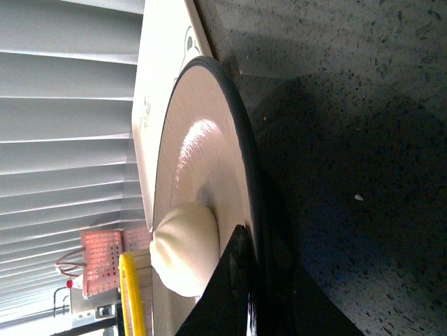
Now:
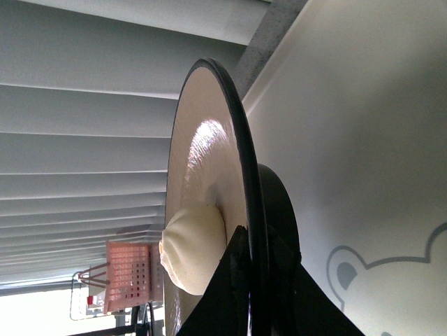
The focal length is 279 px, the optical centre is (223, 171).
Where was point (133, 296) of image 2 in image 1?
[110, 275]
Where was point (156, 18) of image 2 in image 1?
out of view
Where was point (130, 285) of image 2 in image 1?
[107, 266]
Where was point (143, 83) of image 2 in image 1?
[81, 41]
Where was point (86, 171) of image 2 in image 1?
[52, 137]
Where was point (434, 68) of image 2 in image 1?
out of view
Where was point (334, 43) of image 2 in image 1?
out of view
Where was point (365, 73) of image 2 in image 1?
out of view
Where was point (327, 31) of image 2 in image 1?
out of view
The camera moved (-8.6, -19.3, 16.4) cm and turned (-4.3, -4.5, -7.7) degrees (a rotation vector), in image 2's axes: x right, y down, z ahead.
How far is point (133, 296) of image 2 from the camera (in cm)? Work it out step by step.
Match in image 1: (110, 275)
Lens distortion: small
With the camera's turn undone = (110, 275) rotated by (4.3, 4.5, 7.7) degrees = (126, 236)
Shift in y = 236 − 296 = -60 px
Pixels from centre = 236 − 171 = 65 px
Depth = (focal length × move down − pixels from centre × move ahead) / shift = (279 × (-19.3) − 65 × 16.4) / (-60) = (-5384.7 − 1066) / (-60) = -6450.7 / (-60) = 107.5 cm
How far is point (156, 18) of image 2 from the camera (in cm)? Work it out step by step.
Match in image 1: out of view, so can't triangulate
Depth by eye ≈ 24.4 cm
